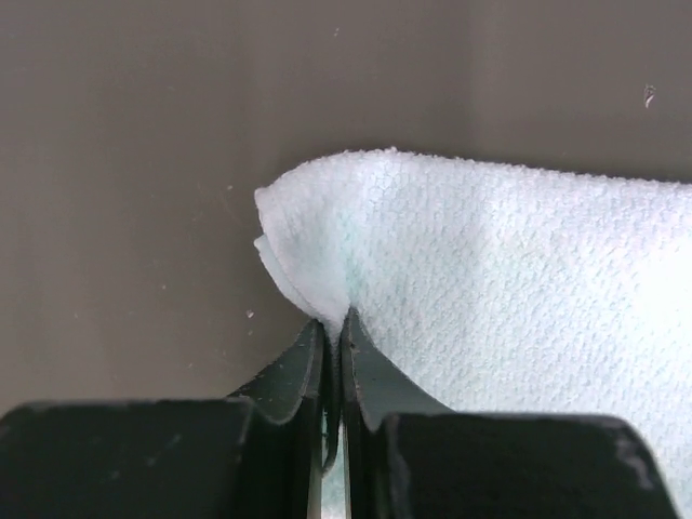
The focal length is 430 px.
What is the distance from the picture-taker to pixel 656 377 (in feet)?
0.467

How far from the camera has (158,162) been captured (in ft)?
0.469

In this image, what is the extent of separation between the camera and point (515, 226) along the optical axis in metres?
0.138

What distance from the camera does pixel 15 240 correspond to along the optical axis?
0.146 metres

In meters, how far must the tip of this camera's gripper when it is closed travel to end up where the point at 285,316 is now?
0.018

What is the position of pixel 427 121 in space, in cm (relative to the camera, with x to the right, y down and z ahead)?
(2.8, -4.8, 14.2)

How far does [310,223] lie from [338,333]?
3.6cm

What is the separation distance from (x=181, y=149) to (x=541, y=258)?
12.6cm

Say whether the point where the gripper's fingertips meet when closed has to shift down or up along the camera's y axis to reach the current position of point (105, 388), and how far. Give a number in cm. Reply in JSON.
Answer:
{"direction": "down", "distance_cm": 2.7}

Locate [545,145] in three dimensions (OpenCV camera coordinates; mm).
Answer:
(69, -40, 144)

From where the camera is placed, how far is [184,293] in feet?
0.495

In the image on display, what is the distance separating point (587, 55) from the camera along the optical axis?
140 mm

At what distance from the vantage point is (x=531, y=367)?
144 millimetres

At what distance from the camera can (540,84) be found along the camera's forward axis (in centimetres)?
14.1

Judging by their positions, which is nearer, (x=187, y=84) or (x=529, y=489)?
(x=529, y=489)

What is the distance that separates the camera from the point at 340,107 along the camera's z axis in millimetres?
141

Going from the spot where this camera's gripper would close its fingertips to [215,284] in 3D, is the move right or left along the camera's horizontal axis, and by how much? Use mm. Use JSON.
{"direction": "left", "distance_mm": 43}

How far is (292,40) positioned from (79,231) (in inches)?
3.85

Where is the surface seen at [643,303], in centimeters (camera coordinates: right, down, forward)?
(9.9, 1.3, 13.9)

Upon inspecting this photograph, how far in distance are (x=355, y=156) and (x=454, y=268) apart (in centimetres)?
4.9

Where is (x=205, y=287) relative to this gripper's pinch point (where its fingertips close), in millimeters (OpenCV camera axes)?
(-46, -12, 2)

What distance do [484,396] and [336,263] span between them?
6.9cm

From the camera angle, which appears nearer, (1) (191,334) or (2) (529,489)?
(2) (529,489)

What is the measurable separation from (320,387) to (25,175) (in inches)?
5.20
